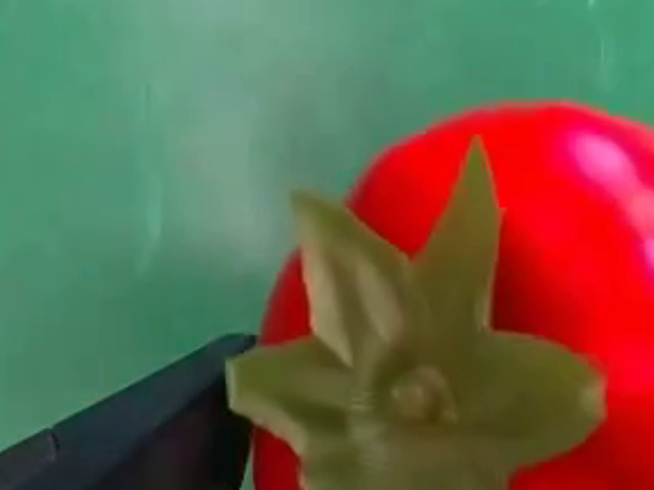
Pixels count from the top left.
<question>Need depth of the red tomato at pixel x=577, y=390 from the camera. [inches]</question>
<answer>Close to 2.5 inches.</answer>
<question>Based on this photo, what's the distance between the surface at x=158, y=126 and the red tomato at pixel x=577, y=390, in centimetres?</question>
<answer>I get 9.7 centimetres.</answer>
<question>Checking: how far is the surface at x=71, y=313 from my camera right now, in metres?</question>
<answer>About 0.139 metres.</answer>
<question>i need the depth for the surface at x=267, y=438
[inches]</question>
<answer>Somewhere near 3.2 inches.</answer>
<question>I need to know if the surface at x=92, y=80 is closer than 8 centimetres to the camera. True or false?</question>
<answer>False</answer>
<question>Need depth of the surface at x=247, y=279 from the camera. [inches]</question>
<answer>Depth: 5.3 inches.</answer>
